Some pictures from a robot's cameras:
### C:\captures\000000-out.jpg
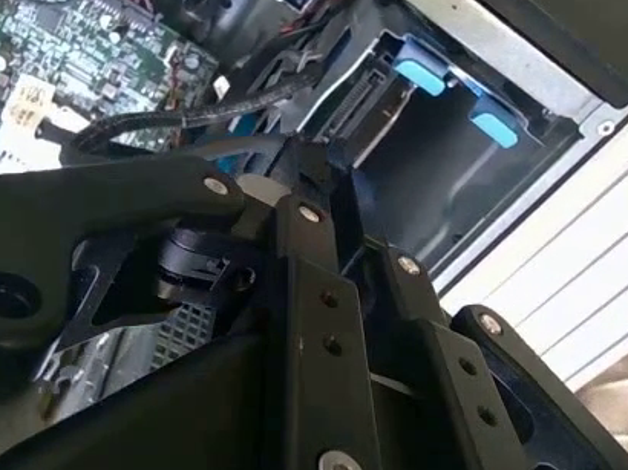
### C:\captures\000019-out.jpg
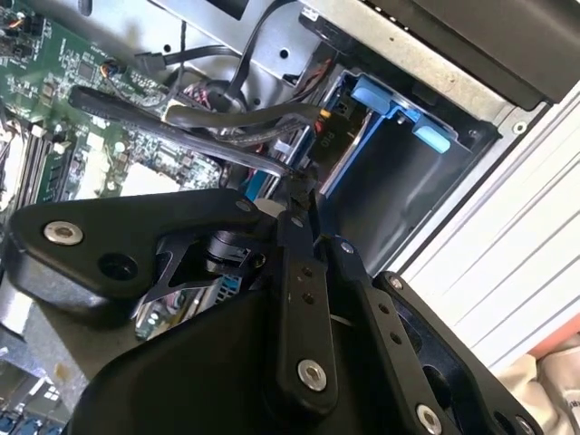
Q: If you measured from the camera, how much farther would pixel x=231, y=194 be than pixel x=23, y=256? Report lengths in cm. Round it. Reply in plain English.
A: It's 5 cm farther away.
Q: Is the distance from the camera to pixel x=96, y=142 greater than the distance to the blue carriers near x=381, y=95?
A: yep
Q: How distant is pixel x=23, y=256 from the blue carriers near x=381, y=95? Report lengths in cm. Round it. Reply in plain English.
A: About 13 cm.
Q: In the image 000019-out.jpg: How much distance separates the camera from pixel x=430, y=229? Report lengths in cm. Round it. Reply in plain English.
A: That's 16 cm.
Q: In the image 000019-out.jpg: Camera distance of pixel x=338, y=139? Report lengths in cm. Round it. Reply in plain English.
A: Roughly 16 cm from the viewpoint.
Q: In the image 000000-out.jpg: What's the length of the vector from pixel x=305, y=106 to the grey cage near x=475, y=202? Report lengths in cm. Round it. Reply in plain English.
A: Estimated: 7 cm.
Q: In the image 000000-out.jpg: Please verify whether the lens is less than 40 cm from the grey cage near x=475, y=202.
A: yep
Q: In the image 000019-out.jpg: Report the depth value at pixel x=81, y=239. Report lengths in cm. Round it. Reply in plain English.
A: I'd estimate 7 cm.
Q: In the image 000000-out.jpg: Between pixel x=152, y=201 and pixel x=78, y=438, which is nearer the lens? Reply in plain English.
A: Pixel x=78, y=438, it seems.
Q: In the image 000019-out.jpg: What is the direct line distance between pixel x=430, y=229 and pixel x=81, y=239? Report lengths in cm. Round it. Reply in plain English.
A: ~14 cm
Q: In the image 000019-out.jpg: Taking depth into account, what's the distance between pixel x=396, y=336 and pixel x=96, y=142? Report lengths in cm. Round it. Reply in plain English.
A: Somewhere around 31 cm.
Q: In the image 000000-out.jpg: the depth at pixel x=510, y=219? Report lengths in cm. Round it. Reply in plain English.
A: About 20 cm.
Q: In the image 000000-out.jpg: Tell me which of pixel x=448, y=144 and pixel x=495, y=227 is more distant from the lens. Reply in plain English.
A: Pixel x=448, y=144 is the farther one.
